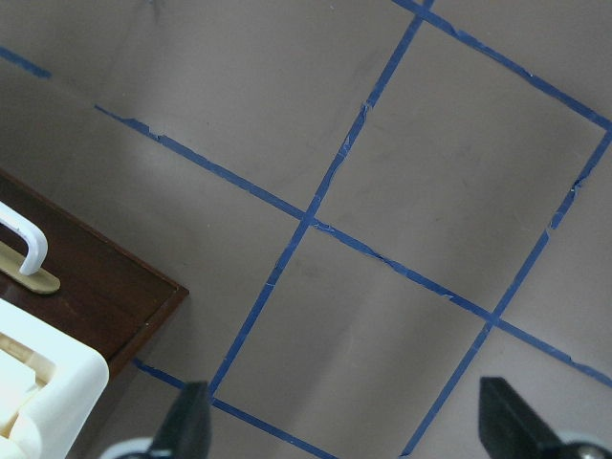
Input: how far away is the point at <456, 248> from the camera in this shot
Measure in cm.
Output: 48.6 cm
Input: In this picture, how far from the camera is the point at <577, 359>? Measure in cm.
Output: 50.9 cm
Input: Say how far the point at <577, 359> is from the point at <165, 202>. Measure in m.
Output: 0.496 m
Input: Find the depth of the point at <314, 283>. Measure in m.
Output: 0.493 m
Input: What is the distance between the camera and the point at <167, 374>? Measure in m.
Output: 0.512 m
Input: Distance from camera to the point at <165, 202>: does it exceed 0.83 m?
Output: no
